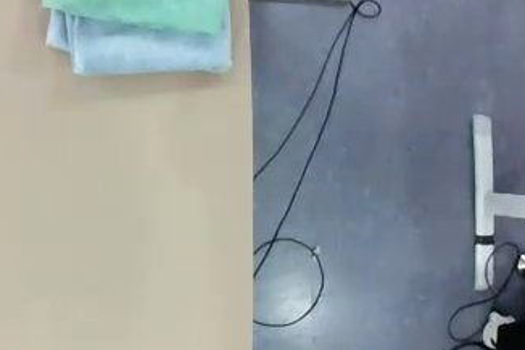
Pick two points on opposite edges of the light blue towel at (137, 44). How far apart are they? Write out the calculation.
Real size ≈ 17.8 cm
Opposite edges: (47, 43), (230, 46)
Size in pixels = sqrt((230 - 47)^2 + (46 - 43)^2) = 183 px
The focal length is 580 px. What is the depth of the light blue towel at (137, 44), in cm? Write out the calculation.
Depth = focal length * real size / size in pixels = 580 * 17.8 / 183 = 56.4 cm
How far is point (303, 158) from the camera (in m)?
1.482
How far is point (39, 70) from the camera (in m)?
0.545
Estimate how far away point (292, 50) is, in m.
1.459
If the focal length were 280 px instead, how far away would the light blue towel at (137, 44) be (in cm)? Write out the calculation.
Depth = focal length * real size / size in pixels = 280 * 17.8 / 183 = 27.2 cm
